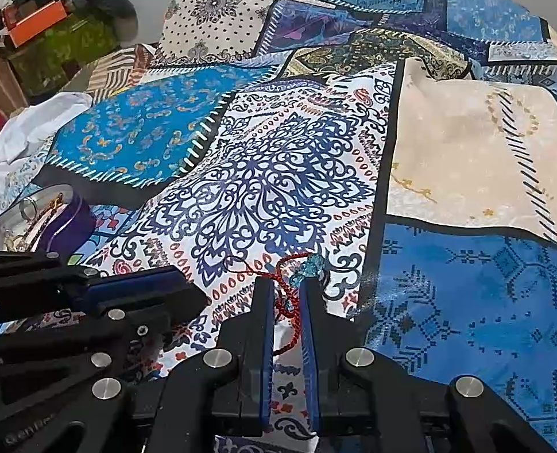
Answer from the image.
Q1. Depth to the surface at (95, 121), please. Reply in plain English.
A1. Roughly 35.9 centimetres from the viewpoint.

Q2. what is distance between the surface at (386, 56) and the surface at (71, 143)
Reply in plain English.
A2. 39.3 centimetres

Q3. camera to the surface at (71, 143) distance pls
Reply in plain English.
A3. 33.7 centimetres.

Q4. I'd like the distance from the camera to the surface at (157, 106). Reply in plain English.
A4. It's roughly 36.0 centimetres from the lens.

Q5. In this picture, how far from the camera is the surface at (17, 215)? Reply in plain English.
A5. 25.8 centimetres from the camera.

